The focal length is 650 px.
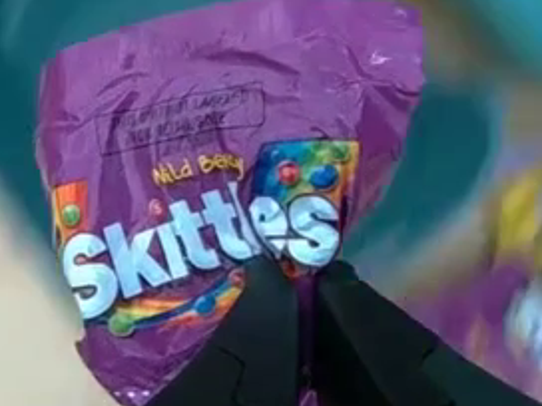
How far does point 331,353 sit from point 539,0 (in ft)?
0.772

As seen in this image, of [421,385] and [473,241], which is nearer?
[421,385]

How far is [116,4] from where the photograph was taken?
280 mm

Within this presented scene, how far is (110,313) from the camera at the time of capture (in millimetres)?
107

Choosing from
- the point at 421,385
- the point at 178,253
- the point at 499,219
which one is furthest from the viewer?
the point at 499,219

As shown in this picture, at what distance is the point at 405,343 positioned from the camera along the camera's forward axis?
0.252ft

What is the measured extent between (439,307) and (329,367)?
180 mm

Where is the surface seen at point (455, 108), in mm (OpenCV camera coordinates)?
(77, -40, 271)

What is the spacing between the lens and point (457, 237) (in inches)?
10.66

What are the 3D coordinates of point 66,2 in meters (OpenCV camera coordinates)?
(-0.091, -0.089, 0.281)

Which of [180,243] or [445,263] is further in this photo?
[445,263]

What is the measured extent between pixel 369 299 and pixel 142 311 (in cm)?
3.8

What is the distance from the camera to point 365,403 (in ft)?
0.235

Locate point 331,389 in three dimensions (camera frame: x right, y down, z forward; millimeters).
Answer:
(8, 24, 85)

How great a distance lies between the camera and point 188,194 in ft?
0.354

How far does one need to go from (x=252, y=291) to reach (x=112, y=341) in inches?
1.12

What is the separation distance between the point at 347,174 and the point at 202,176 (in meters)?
0.024

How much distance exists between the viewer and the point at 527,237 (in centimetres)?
25.6

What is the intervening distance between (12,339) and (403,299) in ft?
0.559

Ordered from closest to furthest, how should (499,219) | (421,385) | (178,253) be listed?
(421,385), (178,253), (499,219)

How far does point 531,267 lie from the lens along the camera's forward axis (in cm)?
25.2

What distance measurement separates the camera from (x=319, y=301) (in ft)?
0.302

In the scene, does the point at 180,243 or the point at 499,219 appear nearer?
the point at 180,243
